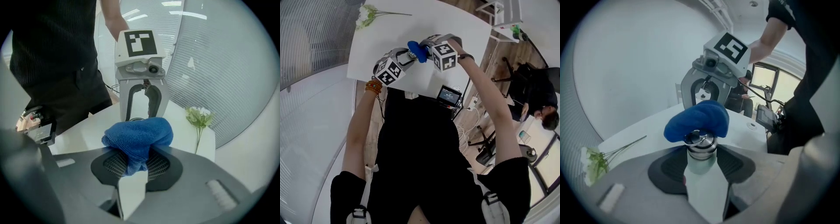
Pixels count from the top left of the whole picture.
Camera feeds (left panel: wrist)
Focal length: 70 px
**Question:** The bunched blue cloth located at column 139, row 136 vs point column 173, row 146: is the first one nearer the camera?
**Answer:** yep

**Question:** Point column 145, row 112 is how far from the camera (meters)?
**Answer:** approx. 0.336 meters

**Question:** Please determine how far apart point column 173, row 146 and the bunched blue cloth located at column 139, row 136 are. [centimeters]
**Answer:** approx. 22.4 centimeters

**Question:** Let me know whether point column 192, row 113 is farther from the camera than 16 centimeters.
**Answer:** yep

